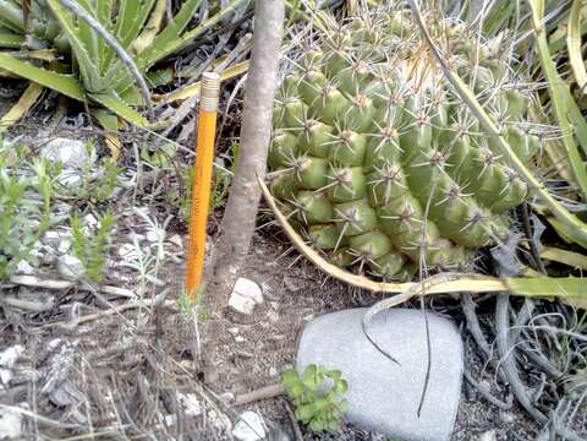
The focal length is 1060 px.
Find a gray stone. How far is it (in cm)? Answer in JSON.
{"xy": [69, 159], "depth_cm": 64.7}
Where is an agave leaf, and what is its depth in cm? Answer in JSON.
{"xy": [197, 85], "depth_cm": 72.0}
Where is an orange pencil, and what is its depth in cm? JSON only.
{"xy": [201, 183], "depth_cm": 52.8}
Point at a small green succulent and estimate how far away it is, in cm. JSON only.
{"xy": [317, 396], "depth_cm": 54.6}
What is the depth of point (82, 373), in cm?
51.8
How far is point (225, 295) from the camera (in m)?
0.583
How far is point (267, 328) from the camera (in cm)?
59.4
